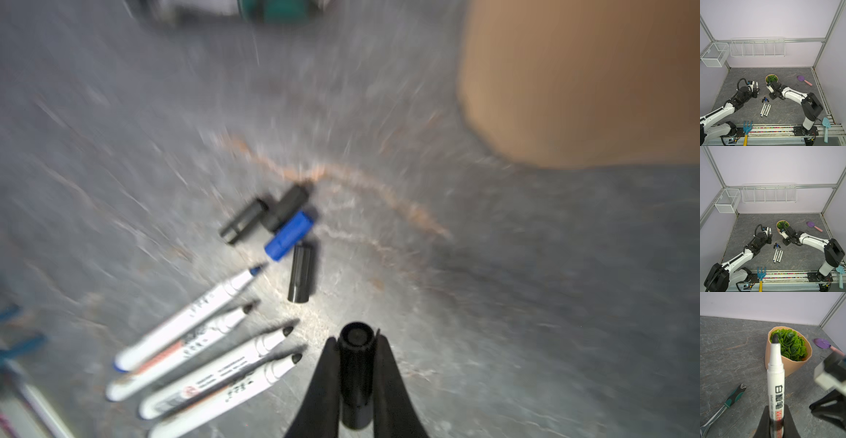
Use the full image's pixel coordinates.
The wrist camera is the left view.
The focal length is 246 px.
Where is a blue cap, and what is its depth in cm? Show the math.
Location: (290, 234)
Edges: (268, 256), (309, 215)
Apparent size = √((309 − 268)² + (256 − 215)²) = 58 px
Real size ≈ 3.7 cm
Depth = focal length × real size / apparent size = 246 × 3.7 / 58 = 15.7 cm
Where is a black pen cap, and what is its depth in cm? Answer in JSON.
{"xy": [356, 378], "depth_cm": 8.1}
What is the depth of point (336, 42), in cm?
16.9
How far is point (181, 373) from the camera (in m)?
0.181
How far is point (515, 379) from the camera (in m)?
0.151
